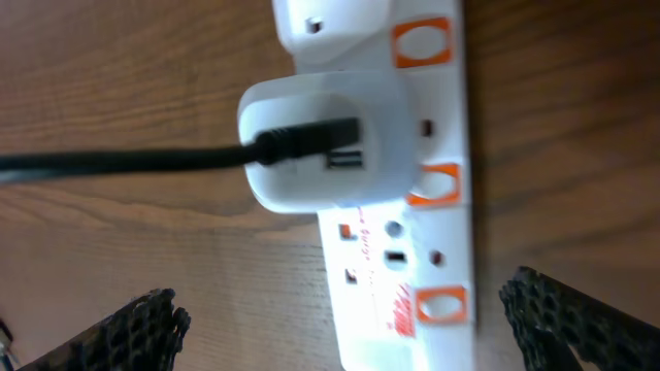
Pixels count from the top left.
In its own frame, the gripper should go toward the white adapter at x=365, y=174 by 12 mm right and 29 mm up.
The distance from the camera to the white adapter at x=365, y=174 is 109 mm.
